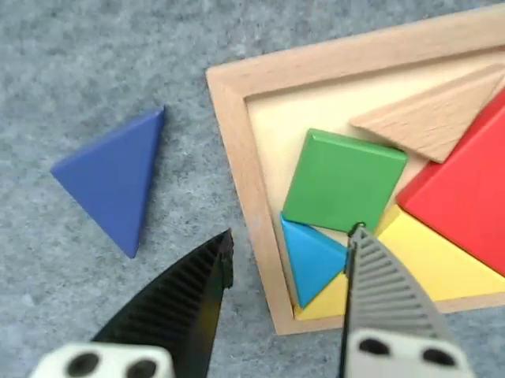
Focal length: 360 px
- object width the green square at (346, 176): 0.035 m.
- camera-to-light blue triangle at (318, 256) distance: 0.142 m.
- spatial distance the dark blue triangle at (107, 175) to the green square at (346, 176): 0.084 m.
